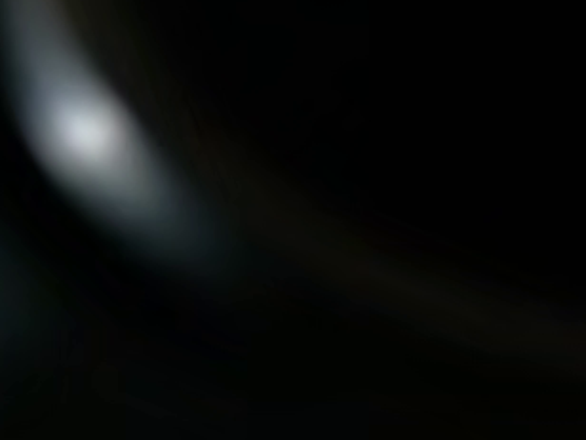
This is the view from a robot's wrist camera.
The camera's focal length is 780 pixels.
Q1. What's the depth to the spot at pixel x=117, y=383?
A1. roughly 6.5 cm

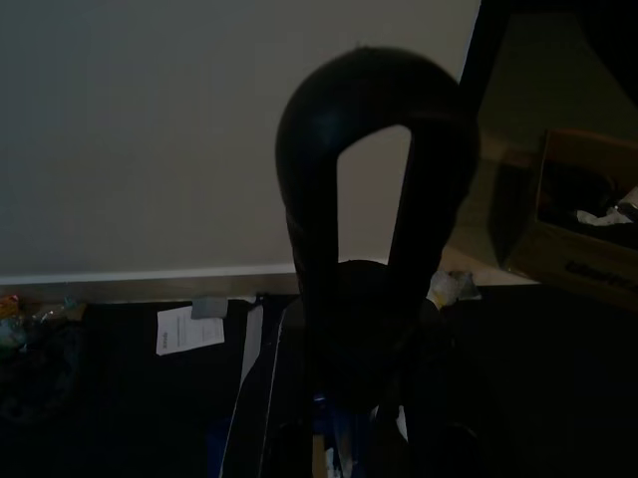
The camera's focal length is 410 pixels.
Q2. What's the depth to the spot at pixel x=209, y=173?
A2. roughly 59.1 cm

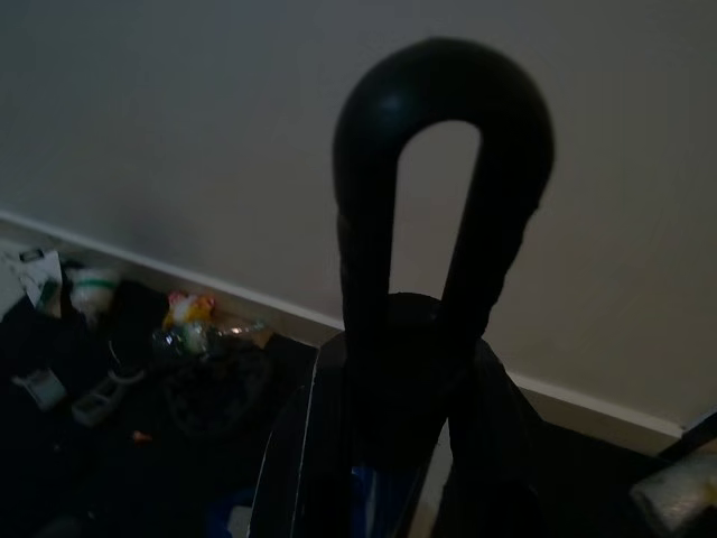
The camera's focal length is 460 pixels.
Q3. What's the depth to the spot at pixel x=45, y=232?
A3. roughly 97.6 cm

